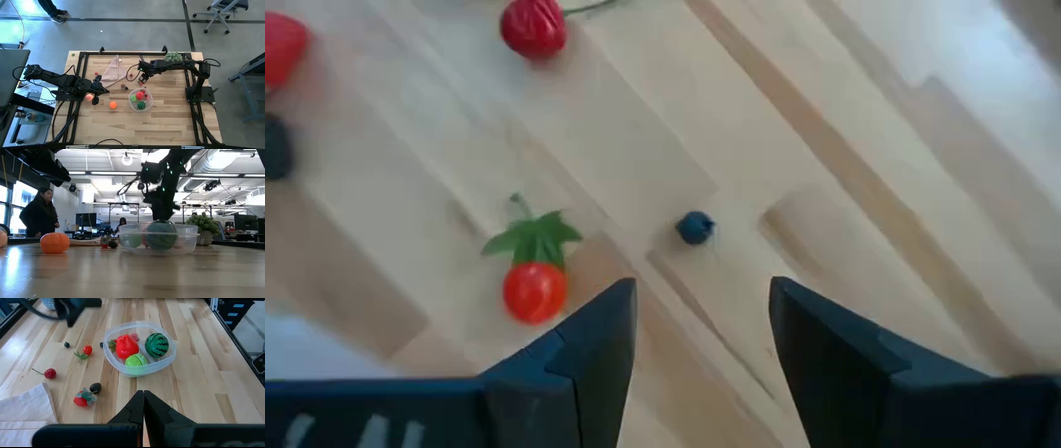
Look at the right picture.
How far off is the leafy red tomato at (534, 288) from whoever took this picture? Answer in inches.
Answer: 6.2 inches
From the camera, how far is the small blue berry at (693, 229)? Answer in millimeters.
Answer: 177 millimeters
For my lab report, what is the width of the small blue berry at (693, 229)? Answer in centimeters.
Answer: 1.5 centimeters
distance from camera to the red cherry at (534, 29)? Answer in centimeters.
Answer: 15.9 centimeters
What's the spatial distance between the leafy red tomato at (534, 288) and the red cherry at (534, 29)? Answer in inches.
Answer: 4.1 inches
